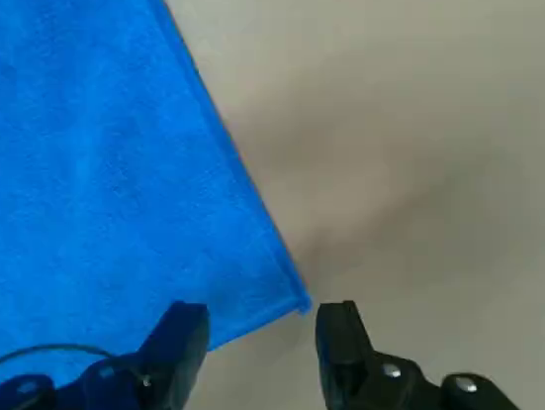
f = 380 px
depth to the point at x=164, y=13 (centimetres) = 15
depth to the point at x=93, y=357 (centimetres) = 20
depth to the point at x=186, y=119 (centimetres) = 16
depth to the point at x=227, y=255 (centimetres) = 18
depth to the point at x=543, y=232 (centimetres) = 18
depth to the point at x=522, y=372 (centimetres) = 20
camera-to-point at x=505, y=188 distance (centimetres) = 17
